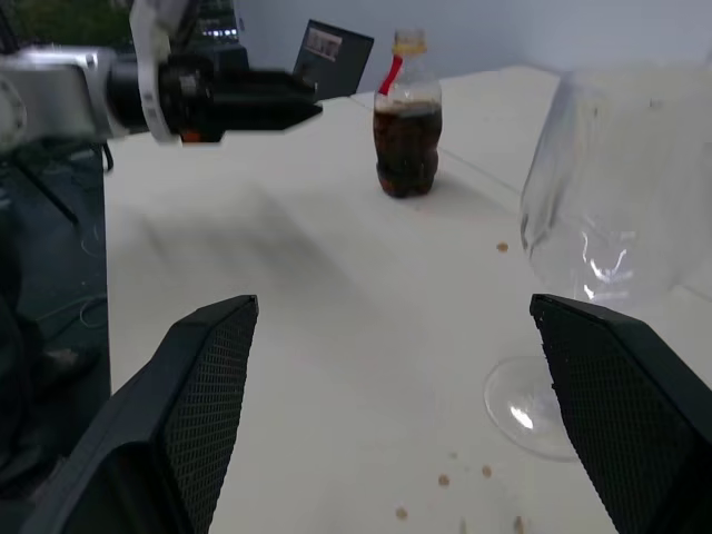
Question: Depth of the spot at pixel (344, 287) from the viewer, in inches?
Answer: From the look of it, the spot at pixel (344, 287) is 12.9 inches from the camera.

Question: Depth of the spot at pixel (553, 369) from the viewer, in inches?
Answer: From the look of it, the spot at pixel (553, 369) is 3.7 inches from the camera.

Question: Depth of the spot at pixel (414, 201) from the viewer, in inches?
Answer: From the look of it, the spot at pixel (414, 201) is 16.7 inches from the camera.

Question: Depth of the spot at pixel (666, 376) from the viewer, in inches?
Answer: From the look of it, the spot at pixel (666, 376) is 2.6 inches from the camera.

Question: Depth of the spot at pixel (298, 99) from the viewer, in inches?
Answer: From the look of it, the spot at pixel (298, 99) is 10.9 inches from the camera.

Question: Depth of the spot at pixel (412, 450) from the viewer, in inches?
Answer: From the look of it, the spot at pixel (412, 450) is 8.7 inches from the camera.

